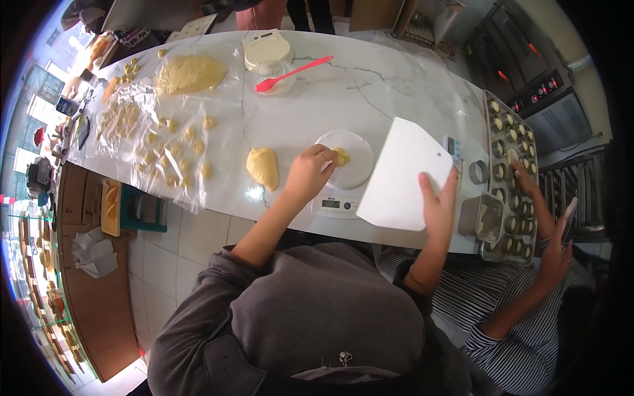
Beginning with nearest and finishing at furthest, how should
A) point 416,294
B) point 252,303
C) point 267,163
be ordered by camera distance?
point 252,303 → point 416,294 → point 267,163

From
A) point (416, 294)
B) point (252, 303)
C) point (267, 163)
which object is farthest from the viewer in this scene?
point (267, 163)

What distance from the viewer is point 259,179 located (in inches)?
16.94

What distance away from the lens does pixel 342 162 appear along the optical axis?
1.332 ft

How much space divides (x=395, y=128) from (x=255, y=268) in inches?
12.97

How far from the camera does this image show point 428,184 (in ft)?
0.91

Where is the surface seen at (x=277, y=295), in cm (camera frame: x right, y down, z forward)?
(-3.1, 10.2, 18.2)

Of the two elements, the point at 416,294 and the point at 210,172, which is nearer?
the point at 416,294

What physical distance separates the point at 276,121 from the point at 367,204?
28.7cm

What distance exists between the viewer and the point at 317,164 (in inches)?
13.23

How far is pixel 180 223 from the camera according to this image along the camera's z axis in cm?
120.3

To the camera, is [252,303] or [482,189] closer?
[252,303]

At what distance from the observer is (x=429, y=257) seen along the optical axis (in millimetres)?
267

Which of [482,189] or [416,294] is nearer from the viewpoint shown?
[416,294]

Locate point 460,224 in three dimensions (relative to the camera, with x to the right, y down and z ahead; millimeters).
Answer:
(401, 85, 426)

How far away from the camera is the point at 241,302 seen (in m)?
0.18

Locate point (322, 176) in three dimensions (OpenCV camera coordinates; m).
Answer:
(0.023, -0.027, 0.354)

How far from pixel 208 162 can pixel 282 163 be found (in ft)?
0.59

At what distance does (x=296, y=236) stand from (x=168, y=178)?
348 millimetres

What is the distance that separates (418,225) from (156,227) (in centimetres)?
153.3

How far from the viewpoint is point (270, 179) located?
429 mm

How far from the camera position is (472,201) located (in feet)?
1.25

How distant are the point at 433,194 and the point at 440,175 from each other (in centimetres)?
3.4
